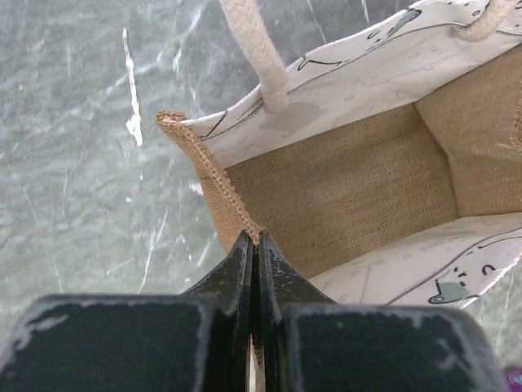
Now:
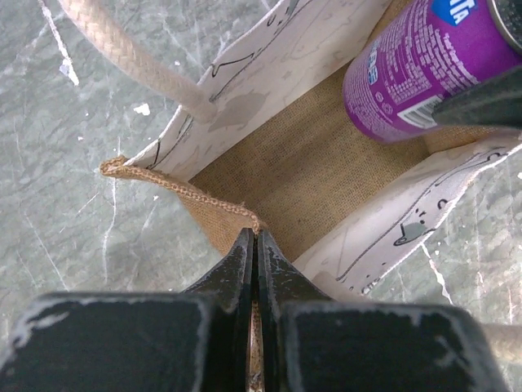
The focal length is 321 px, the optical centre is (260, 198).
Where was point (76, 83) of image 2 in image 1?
[139, 143]
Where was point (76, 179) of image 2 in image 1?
[113, 239]
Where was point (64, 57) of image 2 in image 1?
[134, 113]
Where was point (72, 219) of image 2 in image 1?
[99, 278]
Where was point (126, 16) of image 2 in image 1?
[208, 89]
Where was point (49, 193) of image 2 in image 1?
[83, 246]
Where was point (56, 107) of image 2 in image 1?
[113, 161]
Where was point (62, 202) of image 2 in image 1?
[93, 259]
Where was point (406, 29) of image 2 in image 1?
moved
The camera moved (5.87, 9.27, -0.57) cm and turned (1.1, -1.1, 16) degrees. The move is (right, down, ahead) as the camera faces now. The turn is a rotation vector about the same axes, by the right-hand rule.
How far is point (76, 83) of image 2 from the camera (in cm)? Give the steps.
Same point in image 1: (139, 143)
Lens distortion: small
Without the rotation = (139, 143) rotated by (-1.1, 1.1, -16) degrees = (137, 184)
Disparity in y = 184 - 83 = 101 px
Pixels from centre = 184 - 198 = -14 px
Depth = (focal length * move down - pixels from centre * move ahead) / disparity = (321 * 9.27 - (-14) * (-0.57)) / 101 = (2975.67 - 7.98) / 101 = 2967.69 / 101 = 29.4 cm
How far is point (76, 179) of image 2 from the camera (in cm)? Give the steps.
Same point in image 1: (113, 239)
Lens distortion: small
Without the rotation = (113, 239) rotated by (-1.1, 1.1, -16) degrees = (137, 283)
Disparity in y = 283 - 179 = 104 px
Pixels from centre = 283 - 198 = 85 px
Depth = (focal length * move down - pixels from centre * move ahead) / disparity = (321 * 9.27 - 85 * (-0.57)) / 104 = (2975.67 - (-48.45)) / 104 = 3024.12 / 104 = 29.1 cm
